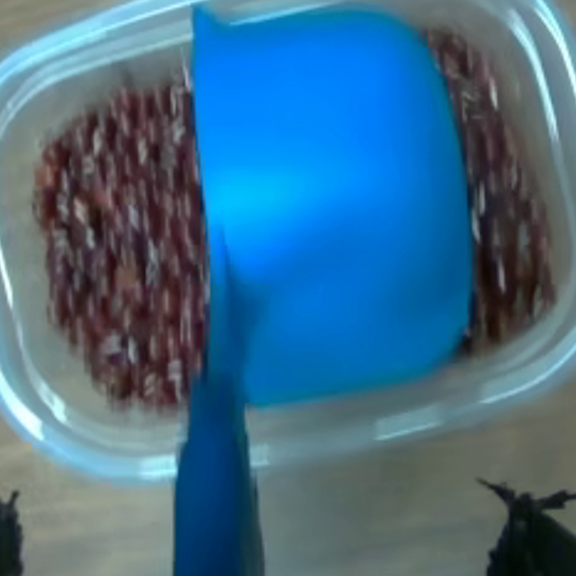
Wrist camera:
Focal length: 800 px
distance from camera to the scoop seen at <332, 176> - 14.1 centimeters
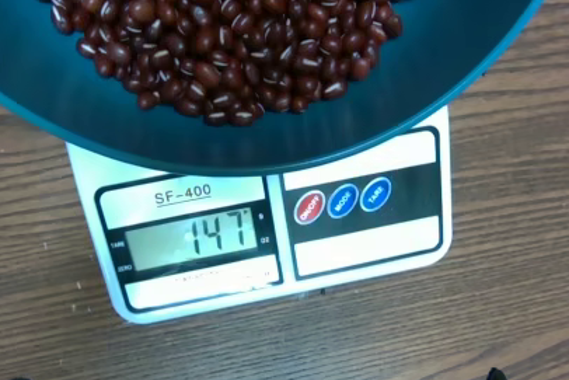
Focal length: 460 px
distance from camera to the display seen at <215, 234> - 19.0 centimeters
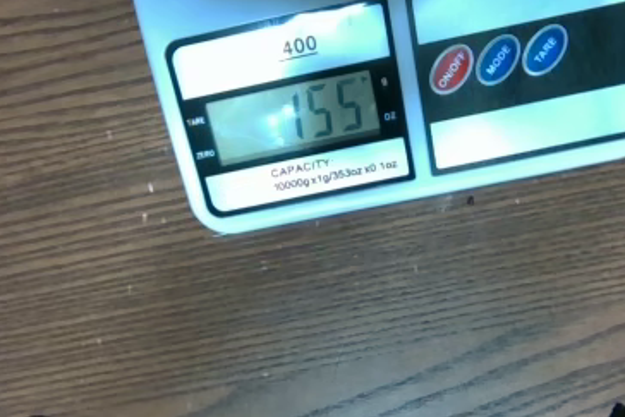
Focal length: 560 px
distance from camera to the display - 17.4 centimeters
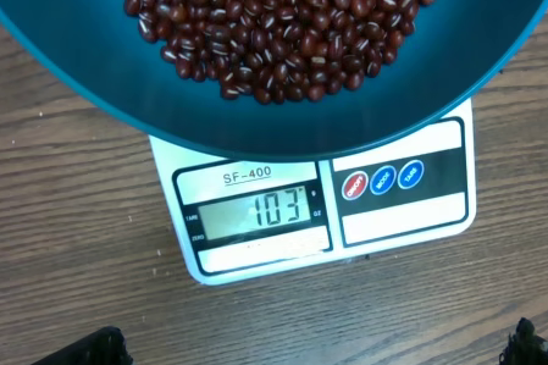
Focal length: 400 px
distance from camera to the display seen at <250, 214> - 19.4 centimeters
